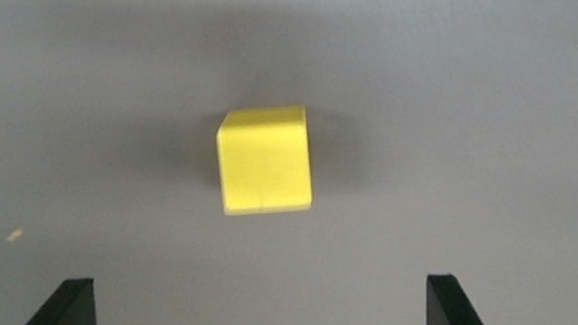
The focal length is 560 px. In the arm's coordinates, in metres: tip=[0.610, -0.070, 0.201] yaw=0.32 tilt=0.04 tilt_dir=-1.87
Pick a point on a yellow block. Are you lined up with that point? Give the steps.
Yellow block: at (260, 141)
Where the gripper would land: (282, 154)
Error right in the picture ≈ -0.011 m
Error up in the picture ≈ 0.007 m
Picture right, in the arm's axes = (cos(yaw), sin(yaw)) = (cos(0.32), sin(0.32)) = (0.949, 0.315)
Picture up, in the arm's axes = (-sin(yaw), cos(yaw)) = (-0.315, 0.949)
Move = error right × picture right + error up × picture up = -0.011 × (0.949, 0.315) + 0.007 × (-0.315, 0.949) = (-0.013, 0.003) m
Target = tip + move = (0.610, -0.070) + (-0.013, 0.003) = (0.597, -0.067) m
Length of the move = √((-0.013)² + 0.003²) = 0.013 m
Lined up (within 0.02 m)? 0.013 < 0.02, so yes
